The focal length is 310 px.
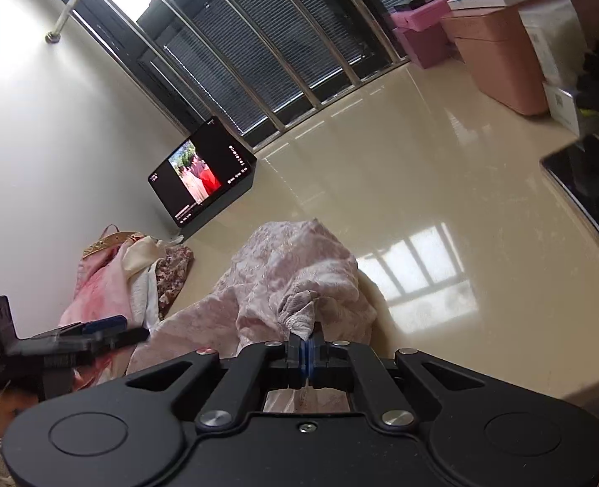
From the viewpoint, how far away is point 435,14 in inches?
16.57

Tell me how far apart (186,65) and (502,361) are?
103.7cm

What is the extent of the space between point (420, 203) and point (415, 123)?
20.2cm

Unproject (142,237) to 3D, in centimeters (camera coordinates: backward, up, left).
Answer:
(-68.6, 1.7, 38.2)

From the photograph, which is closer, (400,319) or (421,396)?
(421,396)

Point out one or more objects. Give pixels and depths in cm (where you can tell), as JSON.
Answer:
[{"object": "pale pink textured garment", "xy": [294, 273]}, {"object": "glossy beige table", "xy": [457, 181], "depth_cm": 29.1}, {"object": "tablet", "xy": [203, 177], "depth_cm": 82.6}]

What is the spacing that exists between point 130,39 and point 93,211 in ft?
1.955

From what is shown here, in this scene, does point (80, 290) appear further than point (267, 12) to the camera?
No

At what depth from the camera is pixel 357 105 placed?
658 mm

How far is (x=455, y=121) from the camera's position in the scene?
1.207ft

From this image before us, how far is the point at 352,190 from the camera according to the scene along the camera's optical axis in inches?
16.23

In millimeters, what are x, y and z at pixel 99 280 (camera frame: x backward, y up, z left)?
(-536, -72, 410)

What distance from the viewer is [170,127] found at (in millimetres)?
1005

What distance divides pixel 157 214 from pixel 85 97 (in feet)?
1.613

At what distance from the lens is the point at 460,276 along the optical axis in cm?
21.8

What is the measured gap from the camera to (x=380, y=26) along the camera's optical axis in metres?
0.668

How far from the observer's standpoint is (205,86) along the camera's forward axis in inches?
34.16

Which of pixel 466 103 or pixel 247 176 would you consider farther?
pixel 247 176
